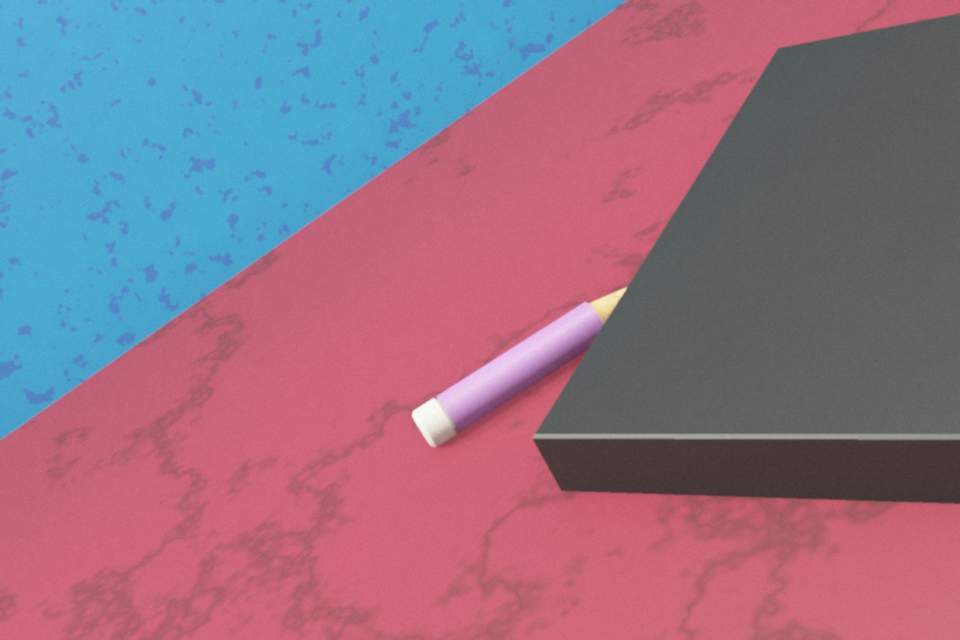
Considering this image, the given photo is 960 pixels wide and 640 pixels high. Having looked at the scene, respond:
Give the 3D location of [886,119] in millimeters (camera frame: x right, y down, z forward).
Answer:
(117, -58, 391)

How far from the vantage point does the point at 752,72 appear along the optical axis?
0.505m

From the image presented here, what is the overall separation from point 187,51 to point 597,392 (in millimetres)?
405

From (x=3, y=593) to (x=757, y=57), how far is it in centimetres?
32.7

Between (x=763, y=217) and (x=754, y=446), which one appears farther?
(x=763, y=217)

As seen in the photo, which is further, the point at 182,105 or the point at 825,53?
the point at 182,105

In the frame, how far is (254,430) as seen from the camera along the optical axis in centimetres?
45.2

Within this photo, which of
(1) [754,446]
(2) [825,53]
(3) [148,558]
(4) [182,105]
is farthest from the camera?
(4) [182,105]

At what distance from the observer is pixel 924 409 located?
28.6cm

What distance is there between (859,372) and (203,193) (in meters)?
0.461

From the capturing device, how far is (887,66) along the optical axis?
0.417 m

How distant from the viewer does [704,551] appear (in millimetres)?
311

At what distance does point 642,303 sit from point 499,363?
0.048m

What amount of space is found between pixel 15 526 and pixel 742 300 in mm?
271

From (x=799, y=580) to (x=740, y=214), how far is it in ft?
0.415

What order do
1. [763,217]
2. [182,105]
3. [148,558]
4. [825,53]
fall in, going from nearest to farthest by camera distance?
[763,217] → [148,558] → [825,53] → [182,105]

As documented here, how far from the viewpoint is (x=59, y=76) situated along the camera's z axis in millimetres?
651

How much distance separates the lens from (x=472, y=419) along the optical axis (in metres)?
0.392

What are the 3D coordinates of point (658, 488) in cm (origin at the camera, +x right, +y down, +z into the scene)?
(4.4, 4.1, 33.2)

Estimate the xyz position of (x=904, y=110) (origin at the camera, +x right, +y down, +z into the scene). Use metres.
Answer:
(0.122, -0.060, 0.391)

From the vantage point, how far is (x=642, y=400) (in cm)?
33.3

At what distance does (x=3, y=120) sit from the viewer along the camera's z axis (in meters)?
0.643
